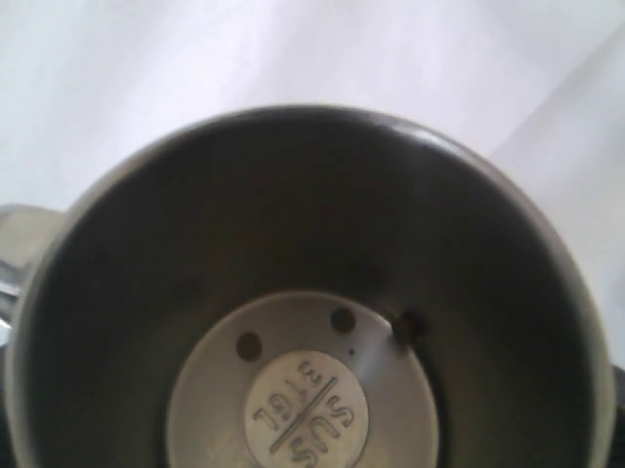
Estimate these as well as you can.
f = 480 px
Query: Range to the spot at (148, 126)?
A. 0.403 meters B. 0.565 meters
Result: A.
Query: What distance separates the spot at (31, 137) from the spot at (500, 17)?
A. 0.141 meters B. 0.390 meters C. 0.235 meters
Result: B.
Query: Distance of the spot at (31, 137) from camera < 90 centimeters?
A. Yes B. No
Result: A.
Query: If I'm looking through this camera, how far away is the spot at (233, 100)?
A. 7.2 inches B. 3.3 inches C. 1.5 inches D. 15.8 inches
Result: D.
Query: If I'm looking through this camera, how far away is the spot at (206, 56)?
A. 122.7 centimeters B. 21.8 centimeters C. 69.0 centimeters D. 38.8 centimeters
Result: D.
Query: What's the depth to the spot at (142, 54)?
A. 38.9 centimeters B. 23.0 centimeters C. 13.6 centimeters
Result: A.
